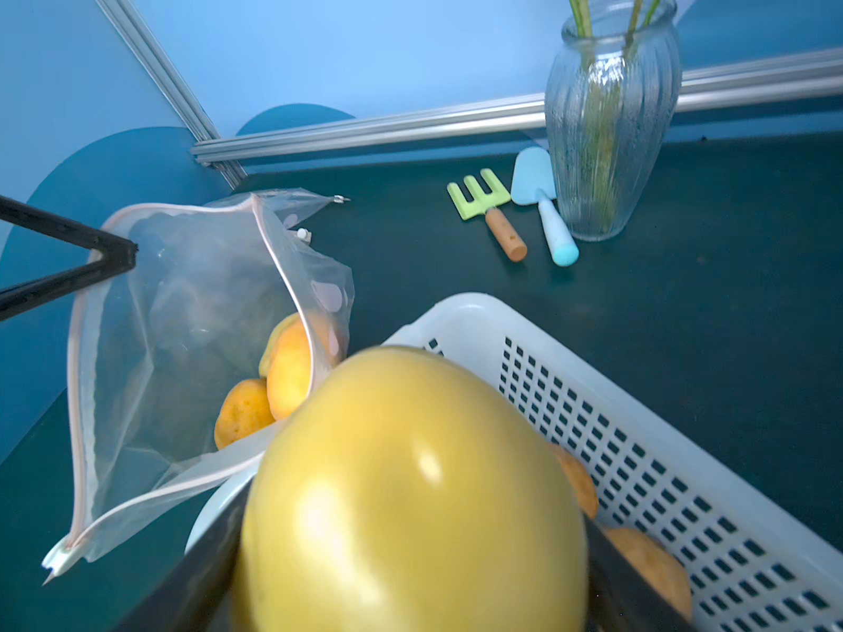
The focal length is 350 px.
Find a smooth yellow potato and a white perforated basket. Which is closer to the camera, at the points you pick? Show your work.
Smooth yellow potato: pixel (411, 525), depth ≈ 6.0 cm
White perforated basket: pixel (770, 578), depth ≈ 16.6 cm
Depths: 6.0 < 16.6
Closer to the camera: smooth yellow potato
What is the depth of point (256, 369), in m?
0.337
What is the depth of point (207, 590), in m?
0.064
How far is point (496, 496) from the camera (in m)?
0.062
